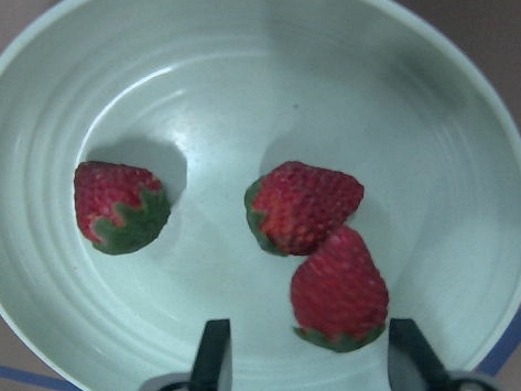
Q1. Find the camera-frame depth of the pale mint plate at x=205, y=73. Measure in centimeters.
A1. 16.1 cm

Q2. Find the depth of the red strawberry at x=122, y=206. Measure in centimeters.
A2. 16.6 cm

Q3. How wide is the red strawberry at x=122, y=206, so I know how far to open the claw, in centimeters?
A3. 3.1 cm

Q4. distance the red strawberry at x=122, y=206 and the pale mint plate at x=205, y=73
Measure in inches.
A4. 2.0 in

